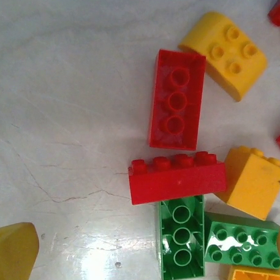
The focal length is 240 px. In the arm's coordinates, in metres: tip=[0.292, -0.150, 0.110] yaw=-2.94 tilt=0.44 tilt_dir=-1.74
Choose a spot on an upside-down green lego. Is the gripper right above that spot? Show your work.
Upside-down green lego: at (182, 238)
Going straight down, the gripper lands at: (140, 195)
Offset right in the image ≈ 0.031 m
Offset up in the image ≈ -0.036 m
Image right, in the arm's axes = (cos(yaw), sin(yaw)) = (cos(-2.94), sin(-2.94)) = (-0.980, -0.200)
Image up, in the arm's axes = (-sin(yaw), cos(yaw)) = (0.200, -0.980)
Move = offset right · image right + offset up · image up = 0.031 · (-0.980, -0.200) + (-0.036) · (0.200, -0.980) = (-0.038, 0.029) m
Target = tip + move = (0.292, -0.150) + (-0.038, 0.029) = (0.254, -0.121) m
Distance to move = √((-0.038)² + 0.029²) = 0.048 m
Lined up (within 0.02 m)? 0.048 ≥ 0.02, so no
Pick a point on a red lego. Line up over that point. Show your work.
Red lego: at (177, 178)
Going straight down, the gripper lands at: (140, 195)
Offset right in the image ≈ 0.024 m
Offset up in the image ≈ 0.010 m
Image right, in the arm's axes = (cos(yaw), sin(yaw)) = (cos(-2.94), sin(-2.94)) = (-0.980, -0.200)
Image up, in the arm's axes = (-sin(yaw), cos(yaw)) = (0.200, -0.980)
Move = offset right · image right + offset up · image up = 0.024 · (-0.980, -0.200) + 0.010 · (0.200, -0.980) = (-0.022, -0.015) m
Target = tip + move = (0.292, -0.150) + (-0.022, -0.015) = (0.270, -0.165) m
Distance to move = √((-0.022)² + (-0.015)²) = 0.027 m
Already lined up (within 0.02 m)? 0.027 ≥ 0.02, so no
